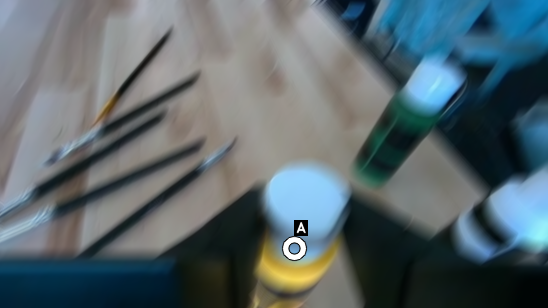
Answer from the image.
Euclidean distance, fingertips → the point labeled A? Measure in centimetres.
around 2.5 centimetres
